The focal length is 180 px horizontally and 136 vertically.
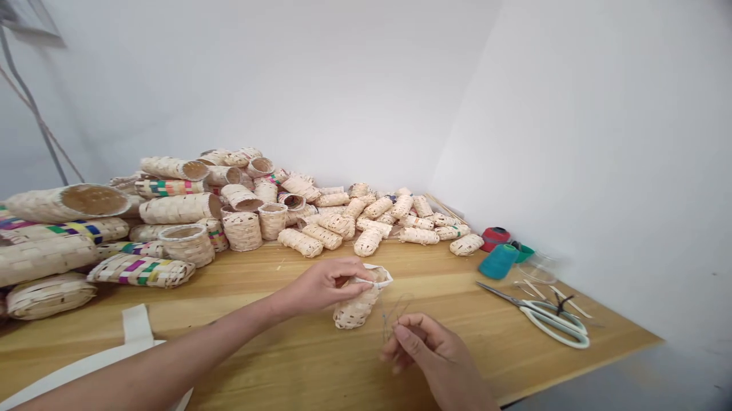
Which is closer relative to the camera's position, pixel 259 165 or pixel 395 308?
pixel 395 308

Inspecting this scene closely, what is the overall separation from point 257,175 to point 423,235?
1.832 feet

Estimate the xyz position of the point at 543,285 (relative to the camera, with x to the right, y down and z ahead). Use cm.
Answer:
(42.6, 24.9, 42.8)

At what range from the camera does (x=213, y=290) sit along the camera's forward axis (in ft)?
1.00

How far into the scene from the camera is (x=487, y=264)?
42.5 cm

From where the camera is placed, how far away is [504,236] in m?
0.53

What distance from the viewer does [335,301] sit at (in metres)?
0.21

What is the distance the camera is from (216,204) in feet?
1.47

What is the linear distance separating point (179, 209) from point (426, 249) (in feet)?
1.97

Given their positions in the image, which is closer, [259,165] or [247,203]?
[247,203]

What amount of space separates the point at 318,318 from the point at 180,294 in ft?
0.75

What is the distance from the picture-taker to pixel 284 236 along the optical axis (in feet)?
1.44

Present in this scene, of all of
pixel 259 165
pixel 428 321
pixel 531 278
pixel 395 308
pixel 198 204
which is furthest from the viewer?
pixel 259 165

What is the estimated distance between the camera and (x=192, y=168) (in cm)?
44.2

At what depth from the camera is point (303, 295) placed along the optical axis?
8.21 inches

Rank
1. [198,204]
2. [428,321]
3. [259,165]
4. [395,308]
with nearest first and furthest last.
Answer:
[428,321] → [395,308] → [198,204] → [259,165]

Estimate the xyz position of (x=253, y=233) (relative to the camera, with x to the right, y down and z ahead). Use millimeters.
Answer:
(-251, 81, 412)

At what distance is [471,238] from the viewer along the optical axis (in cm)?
52.5

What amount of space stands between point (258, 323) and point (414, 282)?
0.29 m

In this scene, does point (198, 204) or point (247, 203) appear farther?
point (247, 203)

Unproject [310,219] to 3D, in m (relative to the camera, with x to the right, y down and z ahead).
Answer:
(-0.153, 0.049, 0.520)

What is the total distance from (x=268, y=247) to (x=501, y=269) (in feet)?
1.80

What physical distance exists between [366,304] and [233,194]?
0.41 m
